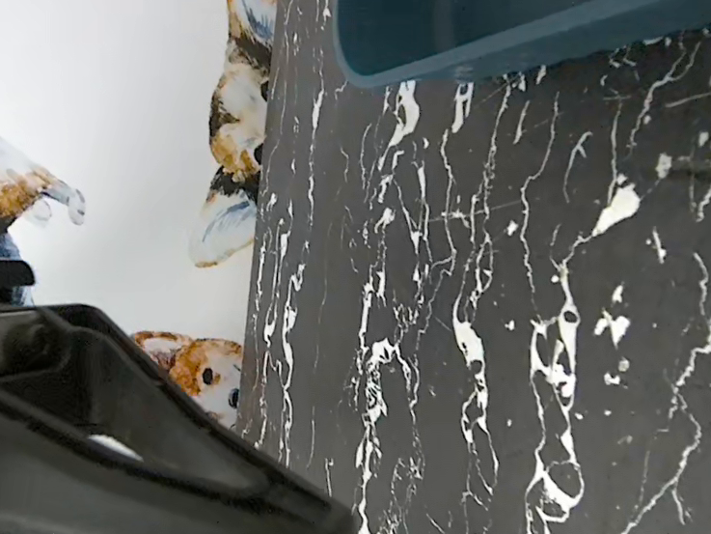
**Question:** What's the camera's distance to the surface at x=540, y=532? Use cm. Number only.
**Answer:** 29.9

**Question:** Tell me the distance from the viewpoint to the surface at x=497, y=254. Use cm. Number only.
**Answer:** 33.2

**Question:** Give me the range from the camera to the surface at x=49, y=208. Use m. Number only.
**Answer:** 0.596

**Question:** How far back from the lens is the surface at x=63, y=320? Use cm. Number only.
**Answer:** 13.6

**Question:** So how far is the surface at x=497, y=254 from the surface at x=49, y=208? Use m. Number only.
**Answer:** 0.456

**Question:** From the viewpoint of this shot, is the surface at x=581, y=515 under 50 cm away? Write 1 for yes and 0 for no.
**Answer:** 1

